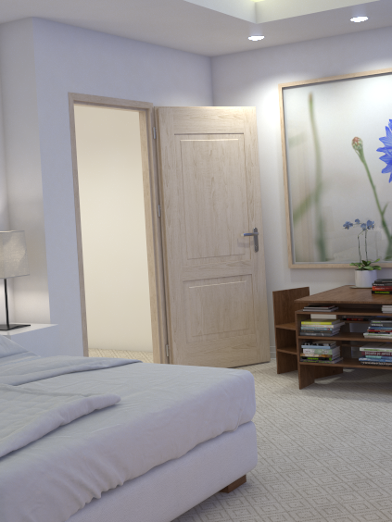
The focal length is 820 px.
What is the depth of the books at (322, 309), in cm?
549.6
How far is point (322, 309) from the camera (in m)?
5.49
